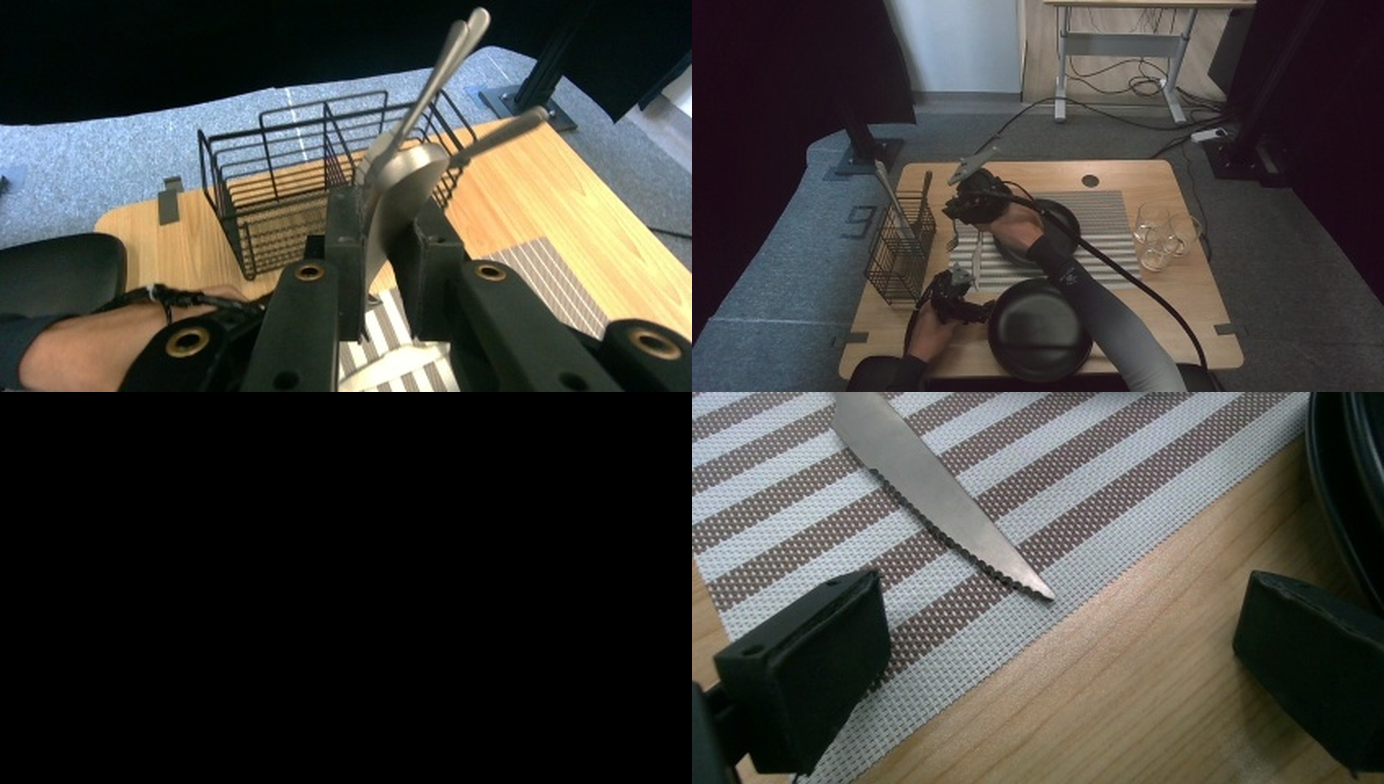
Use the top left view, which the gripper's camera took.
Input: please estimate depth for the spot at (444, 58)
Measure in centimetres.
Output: 30.1 cm
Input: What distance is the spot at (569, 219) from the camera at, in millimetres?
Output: 416 mm
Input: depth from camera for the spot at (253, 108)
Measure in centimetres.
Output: 142.3 cm
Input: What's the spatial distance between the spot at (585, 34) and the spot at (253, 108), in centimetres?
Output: 120.4 cm
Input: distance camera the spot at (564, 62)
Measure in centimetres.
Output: 125.1 cm
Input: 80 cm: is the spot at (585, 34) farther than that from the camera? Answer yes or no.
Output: Yes
